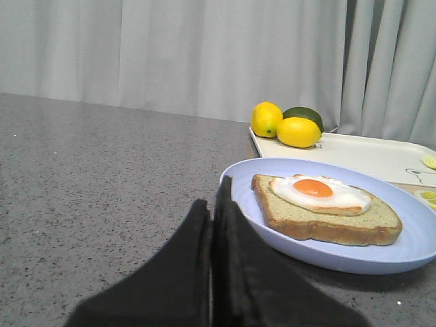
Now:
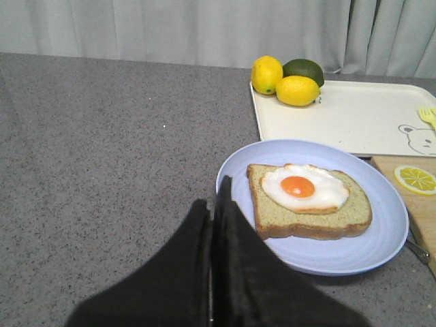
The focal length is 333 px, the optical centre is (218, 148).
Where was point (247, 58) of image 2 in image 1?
[246, 113]
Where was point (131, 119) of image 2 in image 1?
[125, 143]
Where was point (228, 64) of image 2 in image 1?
[226, 117]
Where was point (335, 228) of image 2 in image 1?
[362, 228]
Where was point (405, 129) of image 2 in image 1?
[412, 171]
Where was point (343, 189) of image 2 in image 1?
[364, 196]
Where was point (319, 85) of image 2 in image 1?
[320, 128]
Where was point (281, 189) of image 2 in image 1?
[294, 190]
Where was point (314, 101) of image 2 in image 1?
[315, 146]
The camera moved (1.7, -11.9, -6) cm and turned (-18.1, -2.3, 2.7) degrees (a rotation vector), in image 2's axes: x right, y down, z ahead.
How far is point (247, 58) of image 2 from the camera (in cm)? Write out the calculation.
Same point in image 1: (246, 113)
Lens distortion: small
Without the rotation = (246, 113) rotated by (18.1, 2.3, -2.7) degrees = (258, -3)
Parallax in y = -3 − 58 = -61 px
Pixels from centre = -3 − 148 = -151 px
Depth = (focal length × move down − pixels from centre × move ahead) ÷ parallax = (333 × (-11.9) − (-151) × (-6)) ÷ (-61) = (-3962.7 − 906) ÷ (-61) = -4868.7 ÷ (-61) = 79.8 cm
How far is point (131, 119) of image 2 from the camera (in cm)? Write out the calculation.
Same point in image 1: (125, 143)
Lens distortion: small
Without the rotation = (125, 143) rotated by (18.1, 2.3, -2.7) degrees = (132, 39)
Parallax in y = 39 − 119 = -80 px
Pixels from centre = 39 − 148 = -109 px
Depth = (focal length × move down − pixels from centre × move ahead) ÷ parallax = (333 × (-11.9) − (-109) × (-6)) ÷ (-80) = (-3962.7 − 654) ÷ (-80) = -4616.7 ÷ (-80) = 57.7 cm
